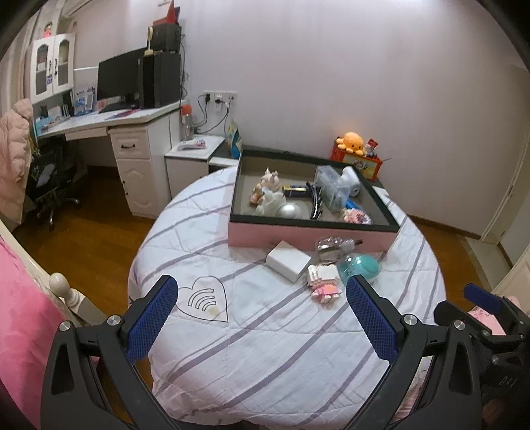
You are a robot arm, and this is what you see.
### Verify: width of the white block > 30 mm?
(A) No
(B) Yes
B

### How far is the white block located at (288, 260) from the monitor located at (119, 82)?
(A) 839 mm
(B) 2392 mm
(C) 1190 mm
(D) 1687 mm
D

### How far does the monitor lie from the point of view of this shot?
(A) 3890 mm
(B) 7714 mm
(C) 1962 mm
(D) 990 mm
D

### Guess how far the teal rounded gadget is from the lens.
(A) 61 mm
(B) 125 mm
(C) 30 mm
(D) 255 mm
D

